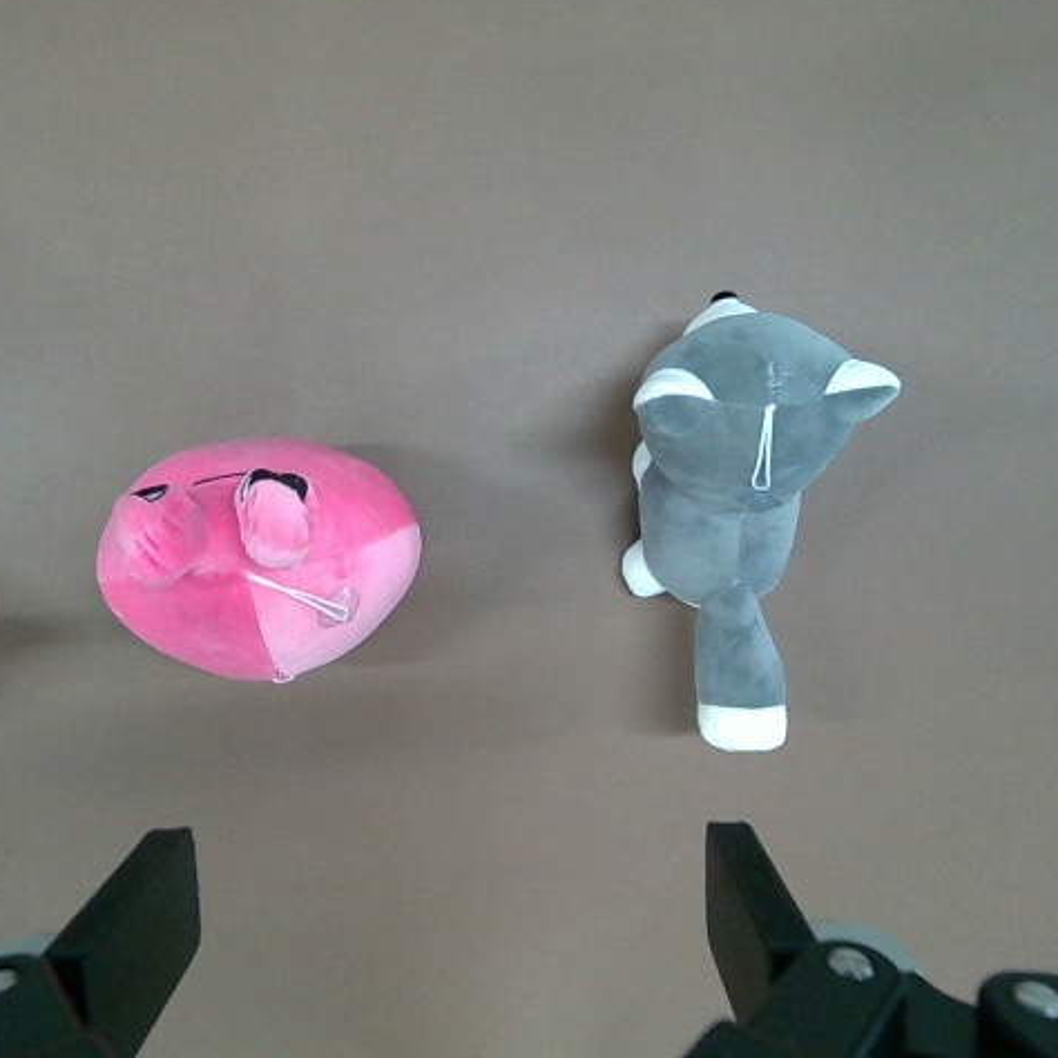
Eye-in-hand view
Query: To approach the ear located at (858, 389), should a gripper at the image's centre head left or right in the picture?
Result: right
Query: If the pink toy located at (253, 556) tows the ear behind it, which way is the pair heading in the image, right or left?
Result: left
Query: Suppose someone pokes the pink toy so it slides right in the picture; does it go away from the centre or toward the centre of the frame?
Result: toward the centre
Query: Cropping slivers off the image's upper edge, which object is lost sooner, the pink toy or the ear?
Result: the ear
